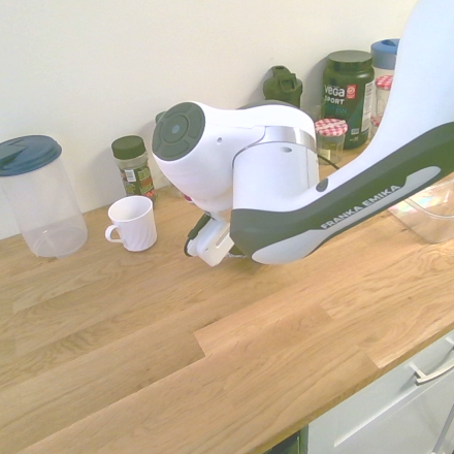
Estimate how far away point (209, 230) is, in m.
0.57
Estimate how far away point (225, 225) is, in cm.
57.4
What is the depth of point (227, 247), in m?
0.62
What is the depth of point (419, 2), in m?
0.29
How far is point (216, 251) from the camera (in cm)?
59.7
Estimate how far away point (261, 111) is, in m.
0.43
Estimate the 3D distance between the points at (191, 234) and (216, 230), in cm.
3.6
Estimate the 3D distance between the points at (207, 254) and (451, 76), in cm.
39.6
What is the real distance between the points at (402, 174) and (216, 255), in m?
0.35
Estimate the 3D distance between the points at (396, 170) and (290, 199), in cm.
10.9
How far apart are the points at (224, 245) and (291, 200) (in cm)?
24.4
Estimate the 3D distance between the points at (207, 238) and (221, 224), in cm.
2.8
